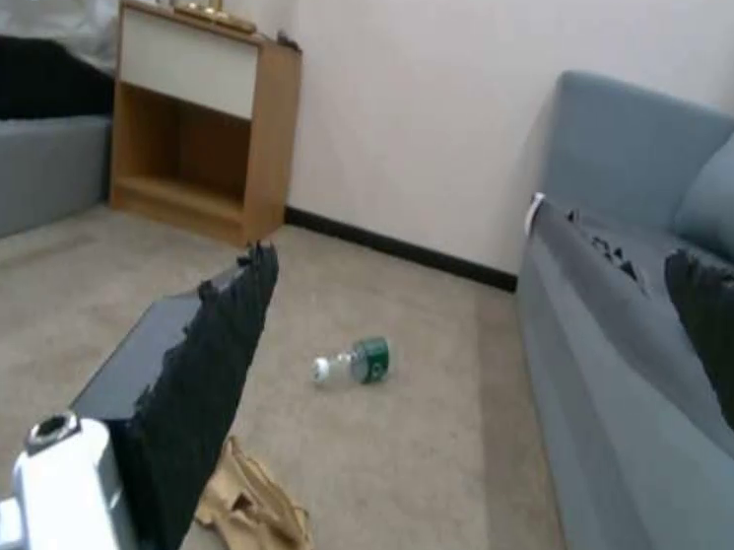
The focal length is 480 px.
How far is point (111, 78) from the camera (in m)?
1.335
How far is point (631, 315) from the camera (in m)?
0.563
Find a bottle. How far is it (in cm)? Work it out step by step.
Position in the image: (367, 360)
Edge pixels: (314, 361), (390, 359)
Size in pixels = sqrt((390 - 314)^2 + (361 - 359)^2) = 76 px
Physical size: about 15.1 cm
Distance from the camera = focal length * physical size / size in pixels = 480 * 15.1 / 76 = 95.4 cm
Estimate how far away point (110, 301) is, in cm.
93.5
